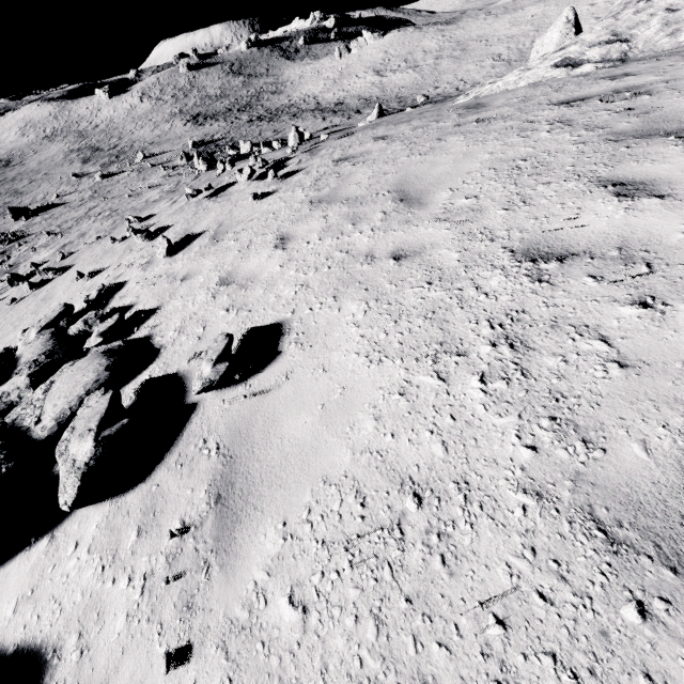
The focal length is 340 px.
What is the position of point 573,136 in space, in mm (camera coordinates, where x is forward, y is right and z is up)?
(4125, 2791, 2481)

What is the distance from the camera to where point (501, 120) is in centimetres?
562

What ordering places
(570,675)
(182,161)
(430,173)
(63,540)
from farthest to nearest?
(182,161) > (430,173) > (63,540) > (570,675)

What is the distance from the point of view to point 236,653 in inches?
72.0

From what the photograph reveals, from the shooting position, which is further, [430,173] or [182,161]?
[182,161]

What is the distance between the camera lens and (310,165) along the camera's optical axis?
8.22 meters

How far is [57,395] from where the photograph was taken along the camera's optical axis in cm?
436

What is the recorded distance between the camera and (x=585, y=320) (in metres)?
2.30

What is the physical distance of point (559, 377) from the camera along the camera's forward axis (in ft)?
6.92

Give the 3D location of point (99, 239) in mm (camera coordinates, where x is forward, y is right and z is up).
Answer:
(13180, -9329, 3933)

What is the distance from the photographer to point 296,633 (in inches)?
70.0

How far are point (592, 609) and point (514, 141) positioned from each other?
17.0 feet

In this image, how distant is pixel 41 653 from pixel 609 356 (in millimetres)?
4209

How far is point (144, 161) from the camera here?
144 ft

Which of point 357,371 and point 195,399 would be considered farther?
point 195,399

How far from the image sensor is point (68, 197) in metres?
37.9

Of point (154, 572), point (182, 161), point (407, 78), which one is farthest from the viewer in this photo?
point (407, 78)

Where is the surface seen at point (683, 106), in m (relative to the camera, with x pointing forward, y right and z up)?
(3.76, 3.76, 2.59)

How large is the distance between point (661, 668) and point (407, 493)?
3.71ft

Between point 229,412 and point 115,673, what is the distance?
1.77 m

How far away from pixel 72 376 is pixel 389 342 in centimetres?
425

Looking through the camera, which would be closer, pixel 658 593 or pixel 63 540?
pixel 658 593

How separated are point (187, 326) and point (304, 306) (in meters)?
1.96
